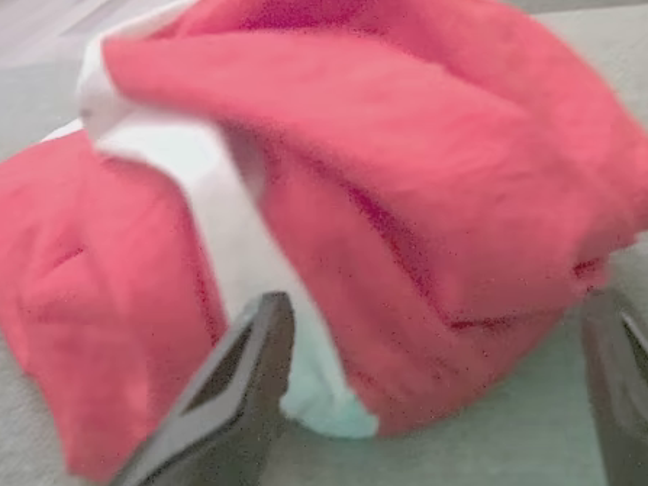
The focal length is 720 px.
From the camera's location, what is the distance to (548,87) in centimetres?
15.9

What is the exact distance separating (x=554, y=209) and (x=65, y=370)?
0.109 meters

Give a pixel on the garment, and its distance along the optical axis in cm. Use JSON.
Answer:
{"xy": [367, 184], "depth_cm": 13.6}

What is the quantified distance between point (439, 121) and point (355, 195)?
0.072ft

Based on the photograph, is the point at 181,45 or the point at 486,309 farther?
the point at 181,45

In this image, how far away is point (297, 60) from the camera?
0.158 meters

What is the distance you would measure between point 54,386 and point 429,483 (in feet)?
0.281

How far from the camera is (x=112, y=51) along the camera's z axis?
16.4cm

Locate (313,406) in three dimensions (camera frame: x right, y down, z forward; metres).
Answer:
(-0.002, 0.034, 0.151)

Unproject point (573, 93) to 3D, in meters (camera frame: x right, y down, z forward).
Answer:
(0.057, -0.034, 0.158)

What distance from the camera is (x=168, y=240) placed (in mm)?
147

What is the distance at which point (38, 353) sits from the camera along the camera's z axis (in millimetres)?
168

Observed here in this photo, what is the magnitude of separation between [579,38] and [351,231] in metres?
0.226

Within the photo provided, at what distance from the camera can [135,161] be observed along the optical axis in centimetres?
15.9

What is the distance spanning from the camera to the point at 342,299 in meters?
0.142

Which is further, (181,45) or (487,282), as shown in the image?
(181,45)

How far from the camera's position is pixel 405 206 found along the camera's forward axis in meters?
0.133

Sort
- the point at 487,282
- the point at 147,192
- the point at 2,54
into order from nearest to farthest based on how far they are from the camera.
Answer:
the point at 487,282, the point at 147,192, the point at 2,54
